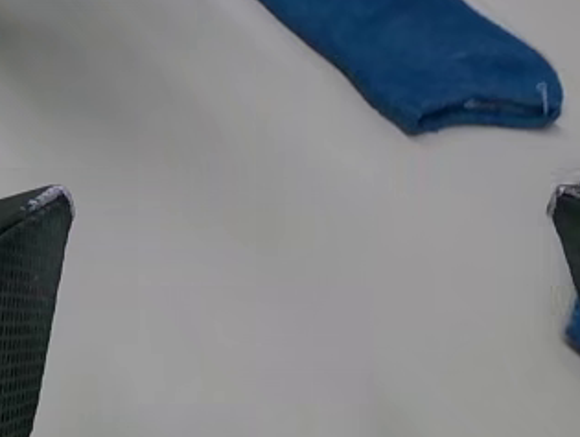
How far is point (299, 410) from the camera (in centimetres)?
21.4

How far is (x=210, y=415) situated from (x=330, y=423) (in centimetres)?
3.5

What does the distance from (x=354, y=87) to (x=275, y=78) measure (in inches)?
1.36

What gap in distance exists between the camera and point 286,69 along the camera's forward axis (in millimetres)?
298

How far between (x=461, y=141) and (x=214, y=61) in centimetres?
10.7

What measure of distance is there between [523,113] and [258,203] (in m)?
0.14

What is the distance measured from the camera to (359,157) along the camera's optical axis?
27.9 centimetres

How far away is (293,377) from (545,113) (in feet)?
0.57

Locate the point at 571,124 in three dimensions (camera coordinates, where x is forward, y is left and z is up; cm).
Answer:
(32.3, -12.5, 4.2)

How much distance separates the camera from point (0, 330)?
0.08m

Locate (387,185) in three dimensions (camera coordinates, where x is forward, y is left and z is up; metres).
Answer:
(0.274, -0.036, 0.013)

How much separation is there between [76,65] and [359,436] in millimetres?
166

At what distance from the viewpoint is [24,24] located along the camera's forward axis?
10.79 inches

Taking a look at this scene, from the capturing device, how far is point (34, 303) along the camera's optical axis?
8.8cm

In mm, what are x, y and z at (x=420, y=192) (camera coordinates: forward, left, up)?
(276, -49, 10)

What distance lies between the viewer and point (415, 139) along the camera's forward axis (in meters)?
0.29

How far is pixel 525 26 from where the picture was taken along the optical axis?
35.9 cm

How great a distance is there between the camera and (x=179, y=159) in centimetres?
25.4
